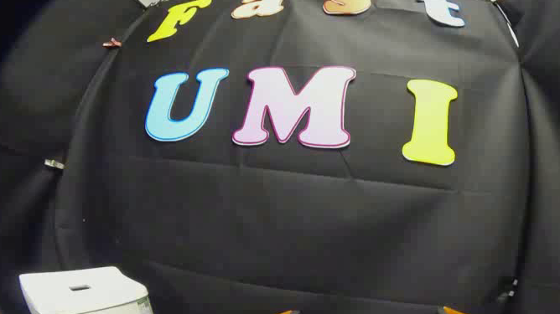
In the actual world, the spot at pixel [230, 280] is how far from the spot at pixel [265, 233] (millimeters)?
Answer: Looks like 206 mm.
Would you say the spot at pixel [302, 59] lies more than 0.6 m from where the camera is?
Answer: yep
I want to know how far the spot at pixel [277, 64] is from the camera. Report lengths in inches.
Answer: Maybe 37.8 in.
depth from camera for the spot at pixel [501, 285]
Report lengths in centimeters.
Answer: Roughly 55.0 cm.
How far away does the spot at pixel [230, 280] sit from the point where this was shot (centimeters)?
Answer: Looks like 75.6 cm.
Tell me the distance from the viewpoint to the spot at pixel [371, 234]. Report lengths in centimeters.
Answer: 70.2 cm or so.
